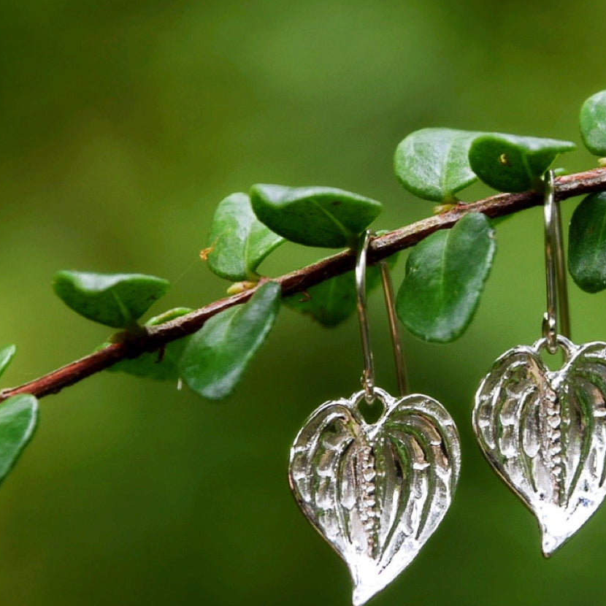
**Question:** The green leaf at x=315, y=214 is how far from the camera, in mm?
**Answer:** 127 mm

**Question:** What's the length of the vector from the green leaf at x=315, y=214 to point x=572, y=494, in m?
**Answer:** 0.035 m

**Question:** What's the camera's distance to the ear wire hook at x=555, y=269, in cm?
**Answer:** 14.3 cm

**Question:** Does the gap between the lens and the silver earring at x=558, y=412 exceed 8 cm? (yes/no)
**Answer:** yes

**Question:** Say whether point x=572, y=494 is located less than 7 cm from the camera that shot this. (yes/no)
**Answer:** no

